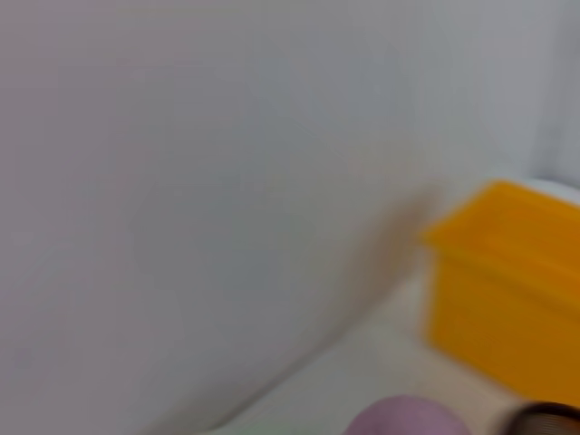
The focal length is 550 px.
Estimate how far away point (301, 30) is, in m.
0.317
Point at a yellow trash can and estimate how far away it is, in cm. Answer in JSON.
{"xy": [506, 307], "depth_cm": 43.5}
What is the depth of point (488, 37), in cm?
48.5
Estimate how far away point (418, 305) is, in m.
0.546
